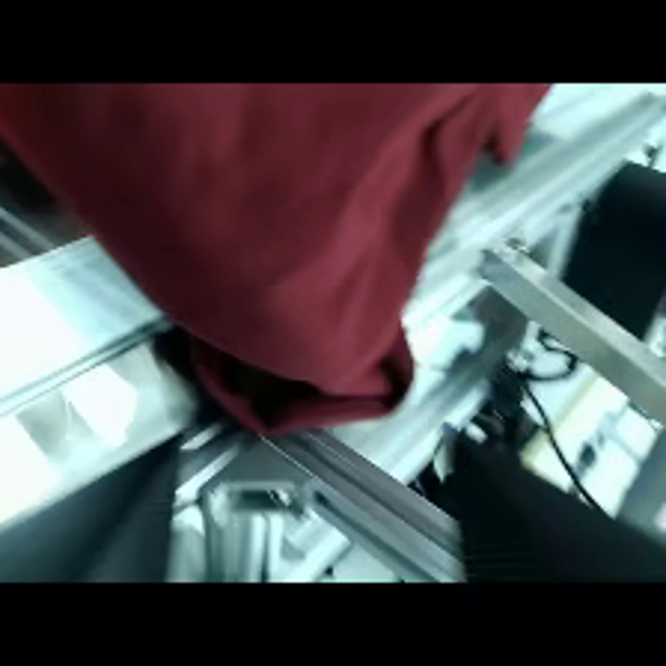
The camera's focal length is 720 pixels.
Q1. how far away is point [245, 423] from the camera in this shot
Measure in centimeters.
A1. I'd say 29.2 cm.

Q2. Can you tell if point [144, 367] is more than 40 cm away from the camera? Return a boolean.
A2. false

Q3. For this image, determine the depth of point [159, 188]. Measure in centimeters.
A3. Roughly 20.9 cm from the viewpoint.

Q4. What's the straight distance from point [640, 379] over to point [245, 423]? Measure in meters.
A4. Estimated: 0.172 m.

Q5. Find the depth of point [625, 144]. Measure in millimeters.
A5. Close to 513 mm.

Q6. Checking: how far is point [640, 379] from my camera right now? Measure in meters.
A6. Point [640, 379] sits about 0.310 m away.

